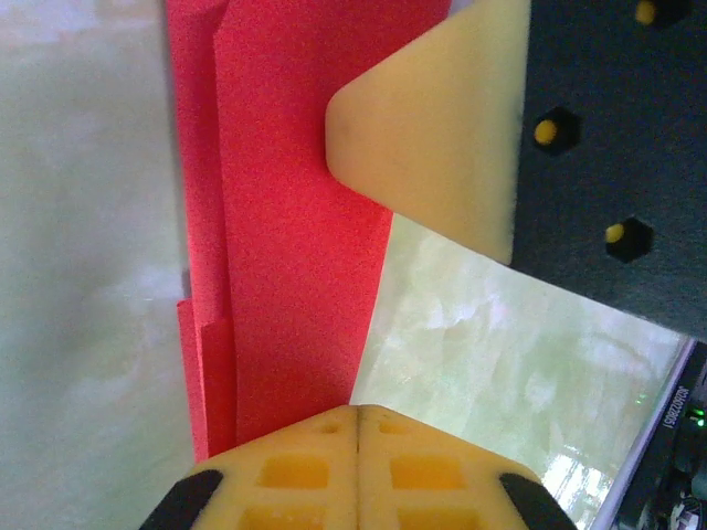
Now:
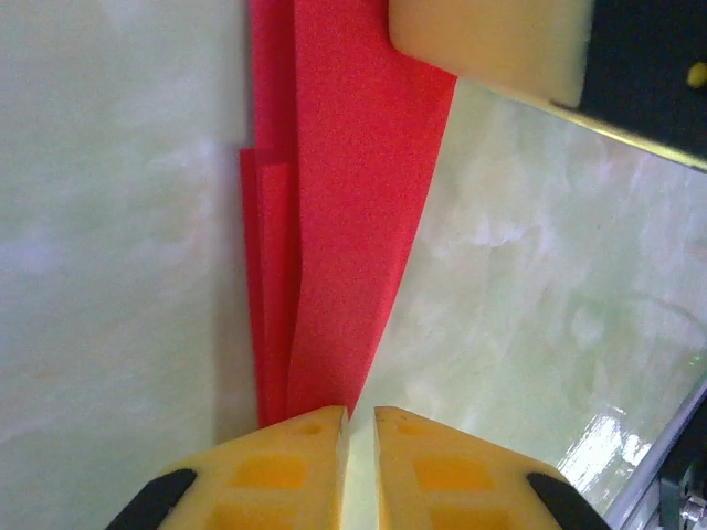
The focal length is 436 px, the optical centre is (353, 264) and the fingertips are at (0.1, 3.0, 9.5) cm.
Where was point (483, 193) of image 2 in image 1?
[434, 280]
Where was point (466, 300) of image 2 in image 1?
[423, 384]
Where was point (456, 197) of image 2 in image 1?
[408, 287]
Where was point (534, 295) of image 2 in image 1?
[488, 368]
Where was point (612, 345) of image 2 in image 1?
[565, 401]
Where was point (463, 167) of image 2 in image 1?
[413, 259]
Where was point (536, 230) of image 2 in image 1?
[487, 306]
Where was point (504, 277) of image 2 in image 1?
[459, 356]
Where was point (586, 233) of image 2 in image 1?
[533, 301]
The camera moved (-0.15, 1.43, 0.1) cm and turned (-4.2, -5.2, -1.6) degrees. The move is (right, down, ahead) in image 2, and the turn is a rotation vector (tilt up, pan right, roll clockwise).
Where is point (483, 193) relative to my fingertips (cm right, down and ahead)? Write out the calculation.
In image 1: (434, 280)
Lens distortion: small
Corrected for the turn = (434, 280) rotated by (4.2, 5.2, 1.6) degrees = (476, 251)
Disparity in y = 251 - 193 = 58 px
Pixels from centre = 251 - 264 = -13 px
Depth = (focal length * move down - pixels from centre * move ahead) / disparity = (436 * 1.43 - (-13) * 0.1) / 58 = (623.48 - (-1.3)) / 58 = 624.78 / 58 = 10.8 cm
Right of the camera = (x - centre x) * depth / focal length = (483 - 353) * 10.8 / 436 = 3.2 cm
Down from the camera = (y - centre y) * depth / focal length = (193 - 264) * 10.8 / 436 = -1.8 cm
From the fingertips = (right, down, depth) - fingertips = (3.2, -1.8, 10.8) - (0.1, 3.0, 9.5) = (3.1, -4.8, 1.3) cm
Is that point where the fingertips would close? no
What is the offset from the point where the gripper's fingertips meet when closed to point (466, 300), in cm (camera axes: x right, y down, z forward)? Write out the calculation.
In image 1: (423, 384)
Lens distortion: small
Corrected for the turn = (423, 384) rotated by (4.2, 5.2, 1.6) degrees = (460, 355)
Disparity in y = 355 - 300 = 55 px
Pixels from centre = 355 - 264 = 91 px
Depth = (focal length * move down - pixels from centre * move ahead) / disparity = (436 * 1.43 - 91 * 0.1) / 55 = (623.48 - 9.1) / 55 = 614.38 / 55 = 11.2 cm
Right of the camera = (x - centre x) * depth / focal length = (466 - 353) * 11.2 / 436 = 2.9 cm
Down from the camera = (y - centre y) * depth / focal length = (300 - 264) * 11.2 / 436 = 0.9 cm
From the fingertips = (right, down, depth) - fingertips = (2.9, 0.9, 11.2) - (0.1, 3.0, 9.5) = (2.8, -2.1, 1.7) cm
Is that point where the fingertips would close? no
